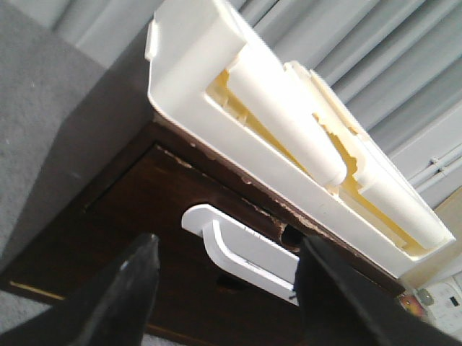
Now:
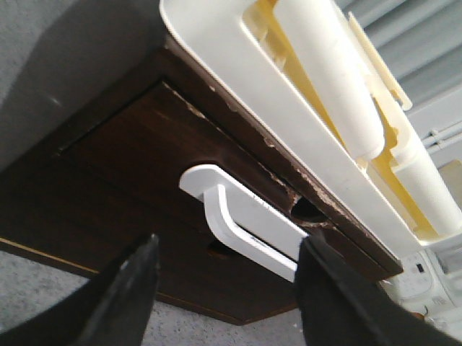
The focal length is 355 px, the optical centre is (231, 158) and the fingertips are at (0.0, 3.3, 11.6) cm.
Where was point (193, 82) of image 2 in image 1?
[177, 142]
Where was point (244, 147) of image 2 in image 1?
[227, 186]
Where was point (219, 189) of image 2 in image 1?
[213, 224]
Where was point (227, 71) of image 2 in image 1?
[202, 130]
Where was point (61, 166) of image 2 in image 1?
[87, 220]
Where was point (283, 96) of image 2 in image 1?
[249, 143]
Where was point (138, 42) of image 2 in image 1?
[135, 121]
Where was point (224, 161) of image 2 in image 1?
[214, 201]
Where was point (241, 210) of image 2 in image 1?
[236, 241]
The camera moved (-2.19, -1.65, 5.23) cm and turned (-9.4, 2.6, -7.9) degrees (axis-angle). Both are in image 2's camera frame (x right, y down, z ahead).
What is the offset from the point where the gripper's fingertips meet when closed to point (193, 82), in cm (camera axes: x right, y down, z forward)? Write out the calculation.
Same point in image 1: (177, 142)
Lens distortion: small
Corrected for the turn = (177, 142) rotated by (9.4, -2.6, 7.9) degrees = (166, 74)
Shift in x = 166 - 193 = -27 px
Pixels from centre = 166 - 231 = -65 px
Depth = (focal length · move right - pixels from centre · move ahead) / shift = (355 · (-2.19) - (-65) · 5.23) / (-27) = (-777.45 - (-339.95)) / (-27) = -437.5 / (-27) = 16.2 cm
Right of the camera = (x - centre x) · depth / focal length = (193 - 231) · 16.2 / 355 = -1.7 cm
Down from the camera = (y - centre y) · depth / focal length = (82 - 158) · 16.2 / 355 = -3.5 cm
From the fingertips = (right, down, depth) - fingertips = (-1.7, -3.5, 16.2) - (0.0, 3.3, 11.6) = (-1.7, -6.8, 4.6) cm
Between the fingers? no
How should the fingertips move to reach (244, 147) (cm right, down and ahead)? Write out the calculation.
Same point in image 1: (227, 186)
Lens distortion: small
Corrected for the turn = (227, 186) rotated by (9.4, -2.6, 7.9) degrees = (211, 126)
Shift in x = 211 - 244 = -33 px
Pixels from centre = 211 - 231 = -20 px
Depth = (focal length · move right - pixels from centre · move ahead) / shift = (355 · (-2.19) - (-20) · 5.23) / (-33) = (-777.45 - (-104.6)) / (-33) = -672.85 / (-33) = 20.4 cm
Right of the camera = (x - centre x) · depth / focal length = (244 - 231) · 20.4 / 355 = 0.7 cm
Down from the camera = (y - centre y) · depth / focal length = (147 - 158) · 20.4 / 355 = -0.6 cm
From the fingertips = (right, down, depth) - fingertips = (0.7, -0.6, 20.4) - (0.0, 3.3, 11.6) = (0.7, -3.9, 8.8) cm
Between the fingers? no
